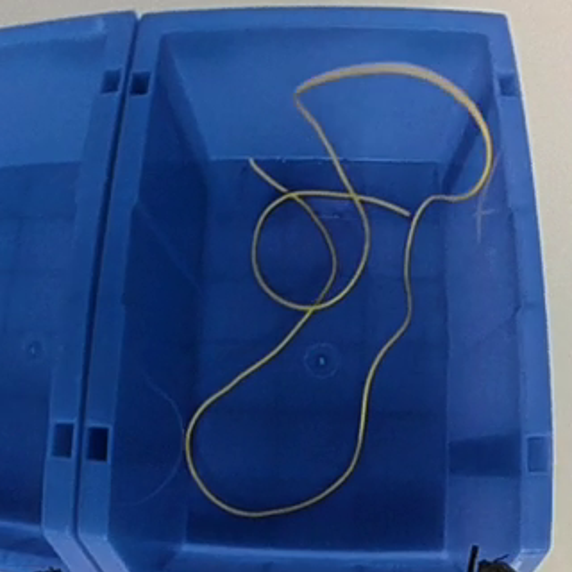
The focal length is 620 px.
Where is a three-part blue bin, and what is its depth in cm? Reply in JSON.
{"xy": [454, 471], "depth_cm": 26.6}
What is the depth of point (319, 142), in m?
0.309
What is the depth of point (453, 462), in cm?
27.1
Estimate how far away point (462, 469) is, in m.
0.253
